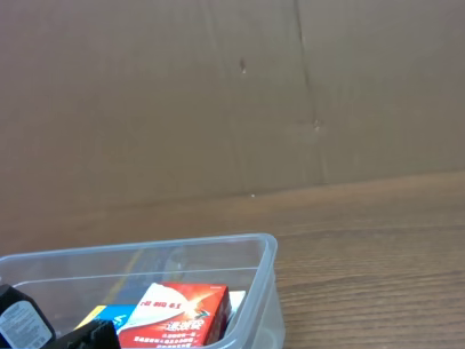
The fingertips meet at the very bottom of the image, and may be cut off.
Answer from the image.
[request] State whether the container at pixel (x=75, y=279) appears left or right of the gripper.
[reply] Left.
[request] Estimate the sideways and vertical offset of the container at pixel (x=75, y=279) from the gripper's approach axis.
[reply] 226 mm left, 161 mm down.
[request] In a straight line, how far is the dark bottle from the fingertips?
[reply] 374 mm.
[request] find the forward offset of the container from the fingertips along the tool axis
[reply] 246 mm.
